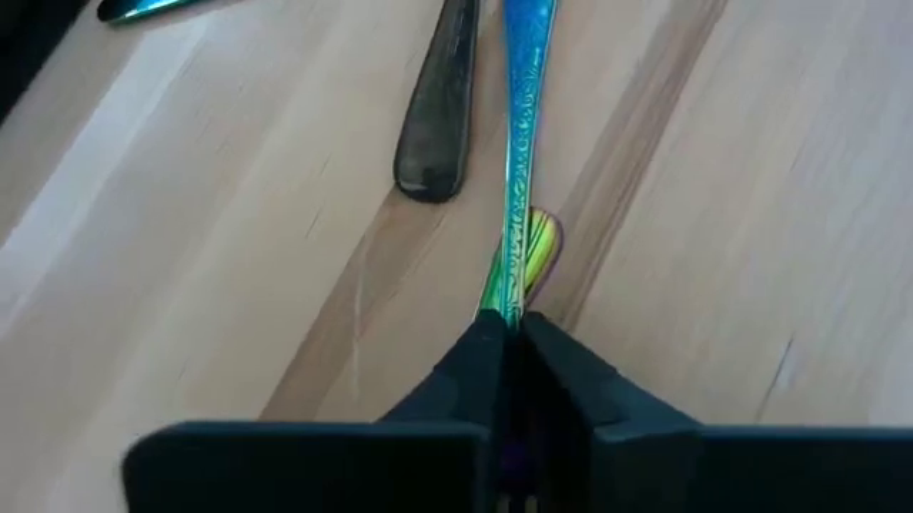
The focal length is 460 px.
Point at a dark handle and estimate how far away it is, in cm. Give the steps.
Location: (432, 148)
Opposite edges: (412, 94), (470, 104)
Size in the image = sqrt((470 - 412)^2 + (104 - 94)^2) = 59 px
True size ≈ 1.7 cm
Distance from the camera = focal length * true size / size in the image = 460 * 1.7 / 59 = 13.3 cm
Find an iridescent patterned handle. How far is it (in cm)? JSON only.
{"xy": [528, 64], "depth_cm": 11.9}
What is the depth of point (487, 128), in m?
0.121
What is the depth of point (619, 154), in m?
0.114
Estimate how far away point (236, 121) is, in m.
0.136
